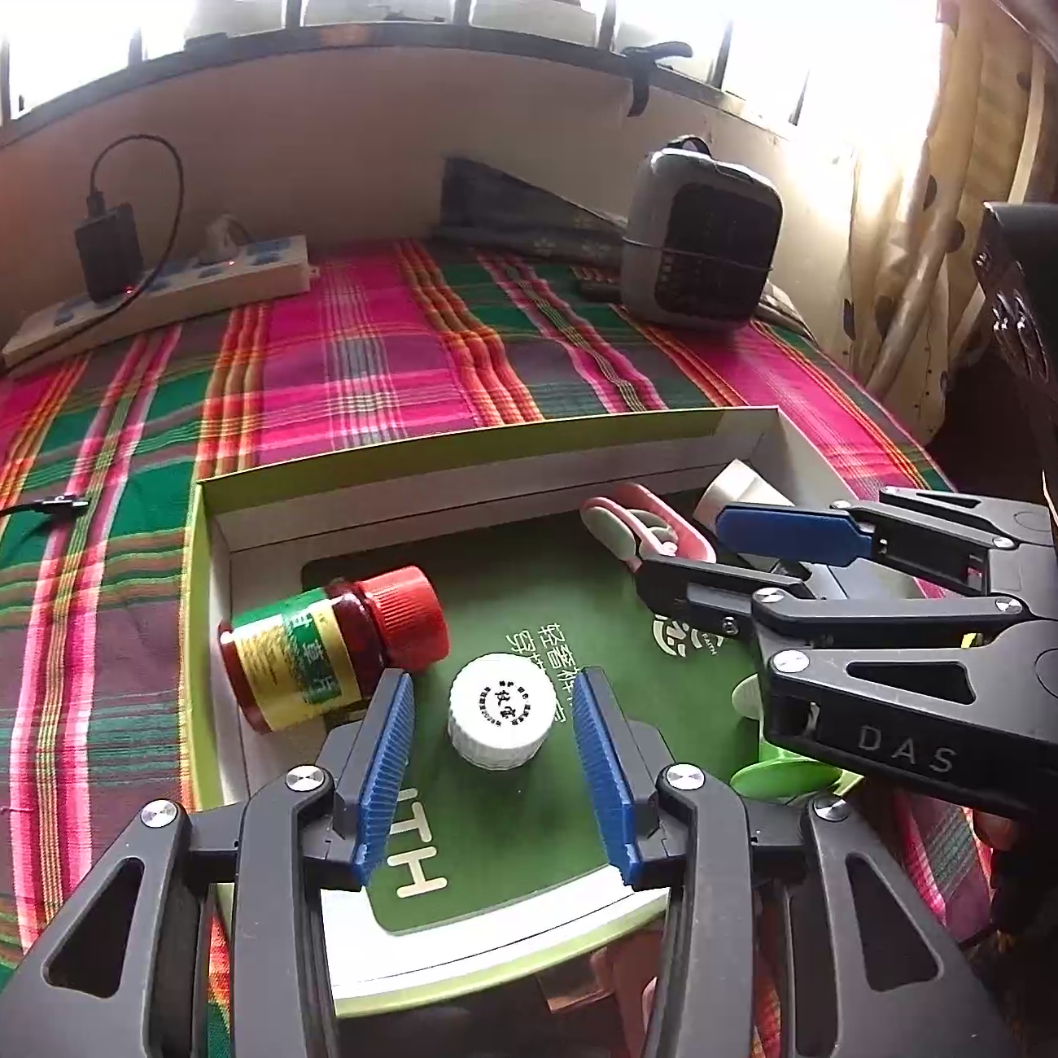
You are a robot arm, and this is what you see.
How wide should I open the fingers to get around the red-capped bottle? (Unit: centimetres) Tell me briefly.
About 3.0 centimetres across.
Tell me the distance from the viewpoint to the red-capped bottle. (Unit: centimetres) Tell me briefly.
Depth: 11.1 centimetres.
